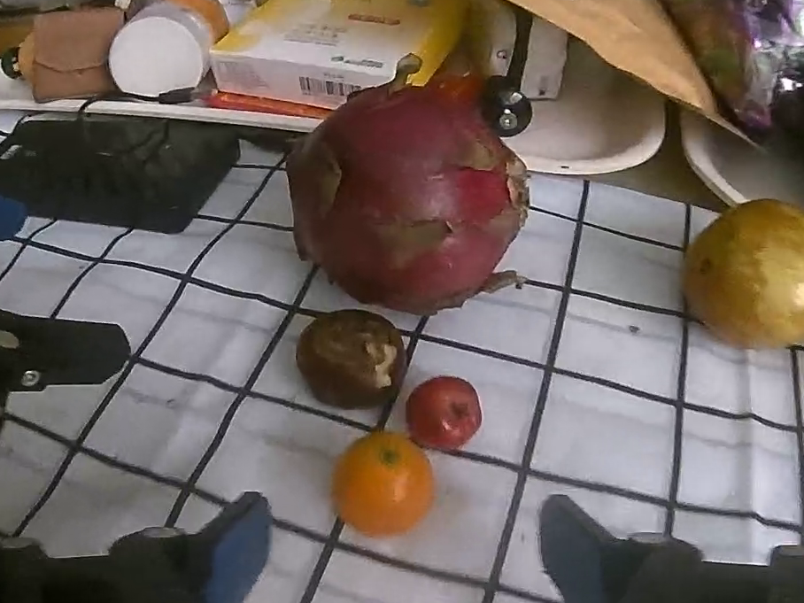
Suppose the left side of the image were blacked out. Would the yellow-green round fruit at pixel column 762, row 273 be hidden? -> no
If the big dark red dragon fruit at pixel column 411, row 200 were nudged slightly rightward in the image, would it get farther sideways from the yellow-green round fruit at pixel column 762, row 273? -> no
If each had a box made to fit it snugly and you swapped their boxes, which would rattle around loosely, the yellow-green round fruit at pixel column 762, row 273 or the small red fruit at pixel column 444, row 413? -> the small red fruit
If you subtract the horizontal image position of the small orange at pixel column 384, row 483 from that of the black grid, measured from the left edge, is the result positive? -> no
If a crop box centered on the big dark red dragon fruit at pixel column 411, row 200 were slid until it was centered on the black grid, would it slide right or left? -> left
If the yellow-green round fruit at pixel column 762, row 273 and the small red fruit at pixel column 444, row 413 were moved into a crowded drawer, which would need the larger clear patch, the yellow-green round fruit at pixel column 762, row 273 or the small red fruit at pixel column 444, row 413? -> the yellow-green round fruit
